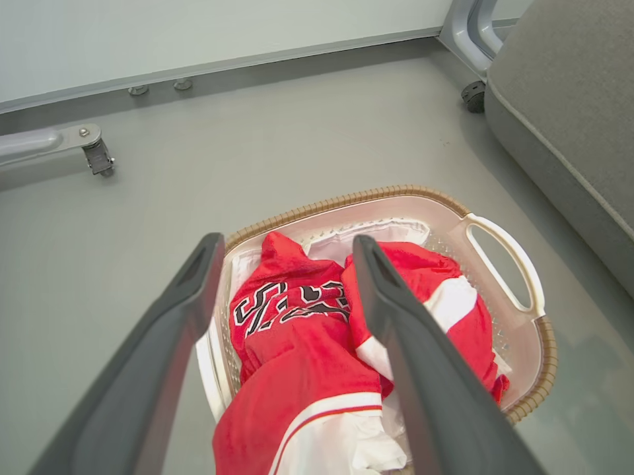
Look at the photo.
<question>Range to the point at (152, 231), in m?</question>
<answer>0.466</answer>
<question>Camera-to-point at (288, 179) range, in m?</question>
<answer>0.542</answer>
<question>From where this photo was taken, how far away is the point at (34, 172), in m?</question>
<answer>0.487</answer>
